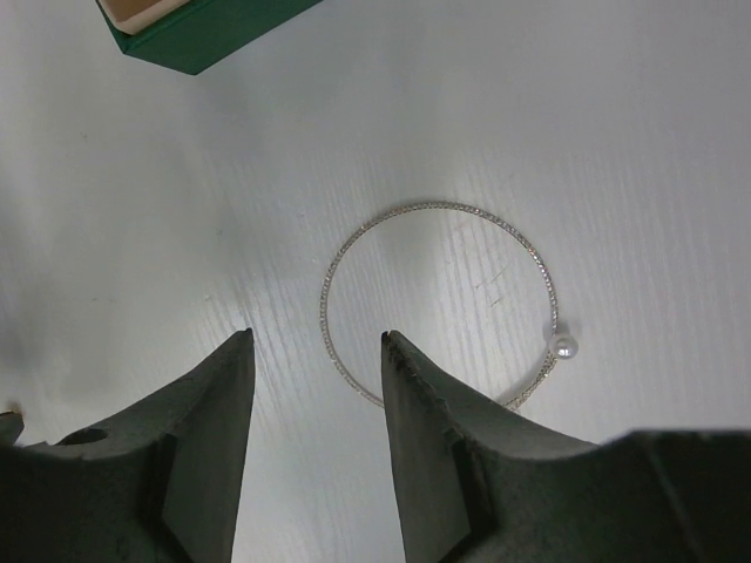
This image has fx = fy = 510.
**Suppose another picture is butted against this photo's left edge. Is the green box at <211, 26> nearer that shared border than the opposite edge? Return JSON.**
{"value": "yes"}

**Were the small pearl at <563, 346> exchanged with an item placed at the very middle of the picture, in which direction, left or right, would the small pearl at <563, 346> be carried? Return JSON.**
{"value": "left"}

